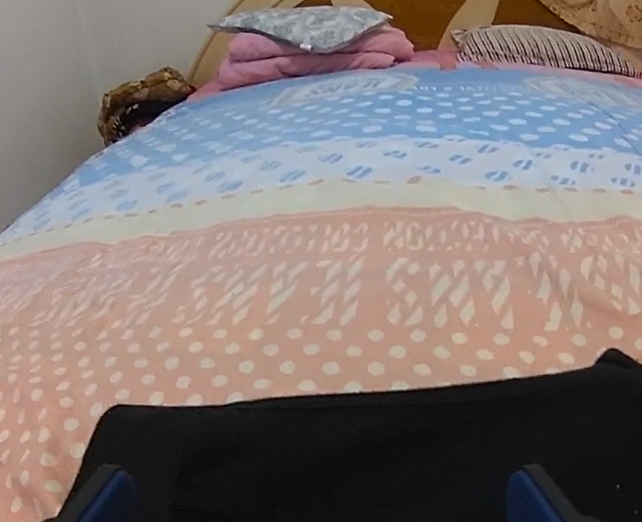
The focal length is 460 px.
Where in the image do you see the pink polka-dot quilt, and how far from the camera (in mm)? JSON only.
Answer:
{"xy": [107, 368], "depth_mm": 262}

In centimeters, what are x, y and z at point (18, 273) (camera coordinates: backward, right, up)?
(-42.3, -32.9, 0.0)

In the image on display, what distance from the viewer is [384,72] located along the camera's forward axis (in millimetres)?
1161

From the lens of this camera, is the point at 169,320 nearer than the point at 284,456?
No

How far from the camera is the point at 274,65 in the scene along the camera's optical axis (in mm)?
1255

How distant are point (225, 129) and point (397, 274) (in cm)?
58.8

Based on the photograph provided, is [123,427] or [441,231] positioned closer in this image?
[123,427]

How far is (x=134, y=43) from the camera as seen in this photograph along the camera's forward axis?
173.9 centimetres

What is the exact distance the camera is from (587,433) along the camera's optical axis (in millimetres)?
157

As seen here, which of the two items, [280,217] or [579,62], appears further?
[579,62]

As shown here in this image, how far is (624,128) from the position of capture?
61.6 centimetres

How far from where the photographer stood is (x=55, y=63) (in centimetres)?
156.7

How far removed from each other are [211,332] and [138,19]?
1936 millimetres

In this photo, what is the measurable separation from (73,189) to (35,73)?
4.151 feet

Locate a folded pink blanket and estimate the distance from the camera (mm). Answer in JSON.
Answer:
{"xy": [317, 64], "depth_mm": 1260}

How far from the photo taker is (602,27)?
135.0cm

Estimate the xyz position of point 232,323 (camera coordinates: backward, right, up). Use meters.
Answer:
(-0.288, -0.057, -0.039)

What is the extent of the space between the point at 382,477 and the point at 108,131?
172.0cm

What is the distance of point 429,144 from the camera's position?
1.782ft
